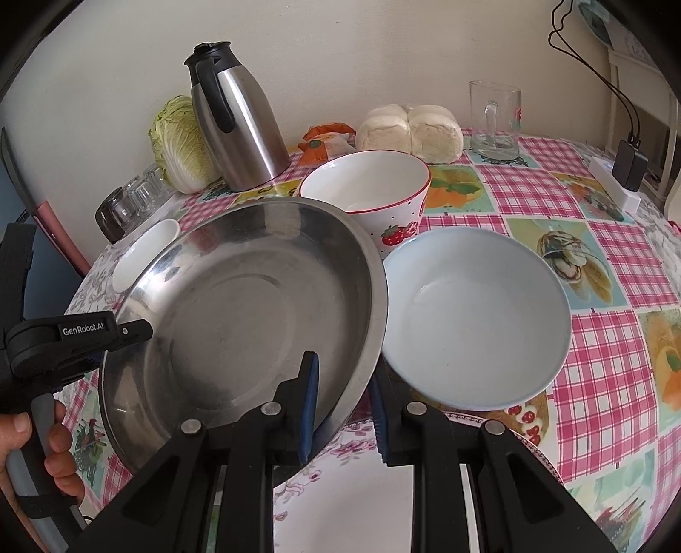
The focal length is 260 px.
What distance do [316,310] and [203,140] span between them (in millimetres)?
435

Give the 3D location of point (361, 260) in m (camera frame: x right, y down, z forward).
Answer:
(0.013, -0.019, 0.148)

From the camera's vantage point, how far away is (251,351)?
167mm

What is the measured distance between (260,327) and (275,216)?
0.311ft

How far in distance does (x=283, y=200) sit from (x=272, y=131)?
0.852 ft

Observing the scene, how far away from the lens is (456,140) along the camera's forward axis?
272mm

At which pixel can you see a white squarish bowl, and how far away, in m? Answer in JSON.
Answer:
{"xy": [145, 255], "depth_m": 0.278}

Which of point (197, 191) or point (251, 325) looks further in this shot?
point (197, 191)

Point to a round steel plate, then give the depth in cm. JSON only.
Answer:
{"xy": [238, 306], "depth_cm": 19.1}

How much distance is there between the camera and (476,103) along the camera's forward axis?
262mm

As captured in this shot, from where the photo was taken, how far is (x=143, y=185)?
41.9 centimetres

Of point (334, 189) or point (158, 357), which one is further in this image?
point (334, 189)

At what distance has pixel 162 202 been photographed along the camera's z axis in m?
0.473

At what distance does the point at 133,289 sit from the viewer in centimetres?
19.2

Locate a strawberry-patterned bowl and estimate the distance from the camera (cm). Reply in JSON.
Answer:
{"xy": [370, 192], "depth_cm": 26.2}

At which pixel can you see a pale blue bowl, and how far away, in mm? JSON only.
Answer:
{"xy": [477, 315], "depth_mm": 145}

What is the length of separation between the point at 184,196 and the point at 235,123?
27.0 cm

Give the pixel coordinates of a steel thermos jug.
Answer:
(238, 119)

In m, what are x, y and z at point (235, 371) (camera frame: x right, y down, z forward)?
(-0.070, 0.053, 0.160)

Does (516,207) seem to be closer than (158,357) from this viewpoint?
No

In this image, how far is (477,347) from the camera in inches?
5.32

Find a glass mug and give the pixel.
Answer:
(496, 121)

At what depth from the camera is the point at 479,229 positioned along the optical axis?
14.9cm
